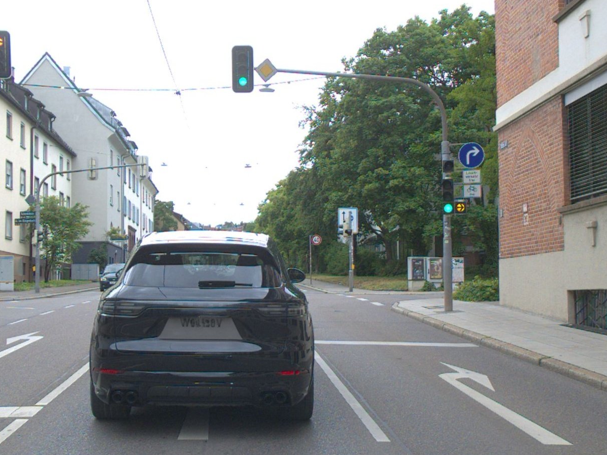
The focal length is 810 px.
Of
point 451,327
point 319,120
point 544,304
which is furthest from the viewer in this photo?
point 319,120

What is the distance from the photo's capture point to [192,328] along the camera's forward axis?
6394mm

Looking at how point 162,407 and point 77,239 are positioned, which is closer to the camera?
point 162,407

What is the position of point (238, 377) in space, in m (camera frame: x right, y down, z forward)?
(-0.51, 1.12, 6.32)

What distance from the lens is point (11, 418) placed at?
7.15m

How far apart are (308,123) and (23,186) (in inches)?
752

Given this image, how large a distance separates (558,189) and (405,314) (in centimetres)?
515

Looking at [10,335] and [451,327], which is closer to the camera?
[10,335]

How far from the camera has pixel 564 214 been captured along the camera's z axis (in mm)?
16643

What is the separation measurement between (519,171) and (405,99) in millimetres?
23803

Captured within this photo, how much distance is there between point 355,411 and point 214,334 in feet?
6.32

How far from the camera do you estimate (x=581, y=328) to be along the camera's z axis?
49.7 ft

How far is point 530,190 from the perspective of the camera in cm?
1838

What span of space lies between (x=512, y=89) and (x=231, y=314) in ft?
49.3

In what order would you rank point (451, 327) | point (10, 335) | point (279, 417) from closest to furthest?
point (279, 417)
point (10, 335)
point (451, 327)

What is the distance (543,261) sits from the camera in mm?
17587

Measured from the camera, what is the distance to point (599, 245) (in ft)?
49.1

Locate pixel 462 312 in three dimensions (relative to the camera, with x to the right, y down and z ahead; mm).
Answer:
(3679, 1876, 19019)

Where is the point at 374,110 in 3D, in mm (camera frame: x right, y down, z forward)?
(3612, -5731, 42043)

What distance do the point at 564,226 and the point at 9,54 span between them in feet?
42.3

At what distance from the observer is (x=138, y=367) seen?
6.37m

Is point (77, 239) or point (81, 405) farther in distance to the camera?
point (77, 239)

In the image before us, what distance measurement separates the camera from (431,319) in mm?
17983
